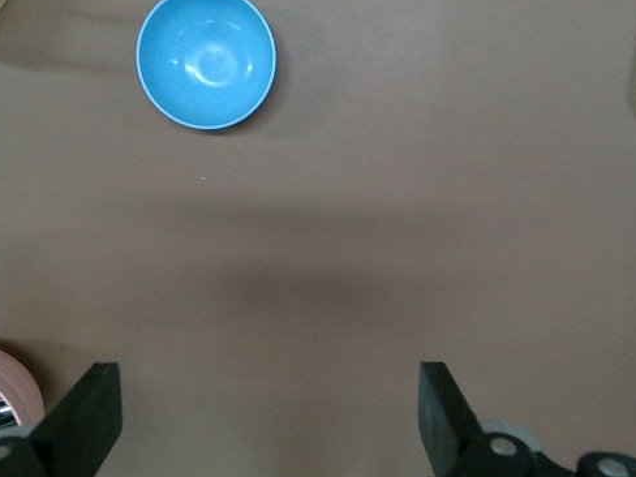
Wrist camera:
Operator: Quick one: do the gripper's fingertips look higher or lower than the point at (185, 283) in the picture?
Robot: lower
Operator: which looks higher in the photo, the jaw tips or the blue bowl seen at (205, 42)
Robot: the blue bowl seen at (205, 42)
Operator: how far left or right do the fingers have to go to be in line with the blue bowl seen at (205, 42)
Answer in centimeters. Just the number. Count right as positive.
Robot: -9.2
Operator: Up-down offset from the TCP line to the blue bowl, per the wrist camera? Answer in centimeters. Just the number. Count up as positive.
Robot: +17.3
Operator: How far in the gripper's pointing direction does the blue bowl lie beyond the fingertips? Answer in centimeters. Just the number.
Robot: 36.9
